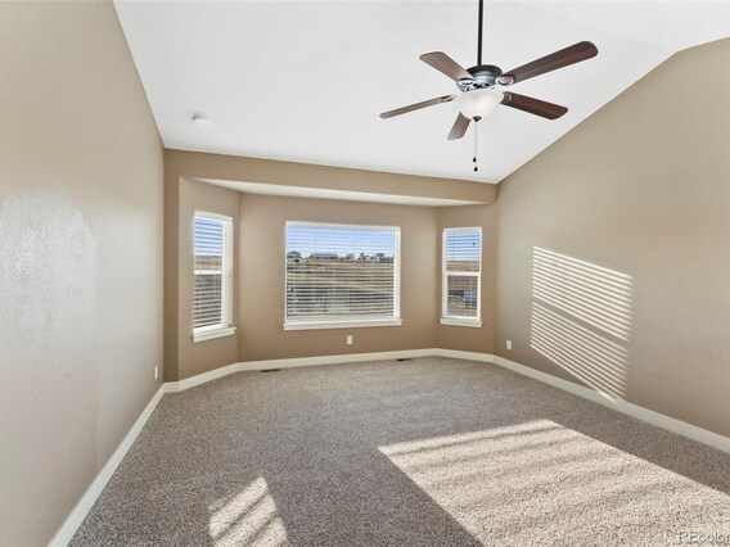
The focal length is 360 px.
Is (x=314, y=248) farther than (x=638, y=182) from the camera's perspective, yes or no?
Yes

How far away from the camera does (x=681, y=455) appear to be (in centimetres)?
277

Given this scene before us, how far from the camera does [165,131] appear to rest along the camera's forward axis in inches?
137

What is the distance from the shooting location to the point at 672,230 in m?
3.20

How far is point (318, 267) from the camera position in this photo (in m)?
4.98

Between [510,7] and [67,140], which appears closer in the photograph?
[67,140]

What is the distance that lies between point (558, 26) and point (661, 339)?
275cm

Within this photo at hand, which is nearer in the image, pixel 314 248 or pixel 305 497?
pixel 305 497

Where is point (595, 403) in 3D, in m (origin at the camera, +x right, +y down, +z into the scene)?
(2.34, 1.33, 3.75)

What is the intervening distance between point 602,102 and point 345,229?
10.4ft

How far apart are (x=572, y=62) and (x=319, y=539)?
9.20 feet

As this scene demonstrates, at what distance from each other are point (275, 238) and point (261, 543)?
3.50 m

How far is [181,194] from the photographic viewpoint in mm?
3746

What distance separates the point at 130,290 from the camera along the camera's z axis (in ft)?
8.56

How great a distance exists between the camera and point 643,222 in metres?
3.43

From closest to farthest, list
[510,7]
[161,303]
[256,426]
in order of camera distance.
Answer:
[510,7]
[256,426]
[161,303]

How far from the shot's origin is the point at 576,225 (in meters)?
4.05

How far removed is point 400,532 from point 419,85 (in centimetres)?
325

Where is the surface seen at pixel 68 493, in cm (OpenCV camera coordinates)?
(-149, 111, 173)

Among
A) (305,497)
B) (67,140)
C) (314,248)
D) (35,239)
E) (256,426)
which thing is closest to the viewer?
(35,239)

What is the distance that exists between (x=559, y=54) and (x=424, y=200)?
3.15 m

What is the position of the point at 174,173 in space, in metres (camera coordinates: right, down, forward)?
(-2.04, -1.06, 3.72)

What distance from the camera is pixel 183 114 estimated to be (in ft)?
10.7
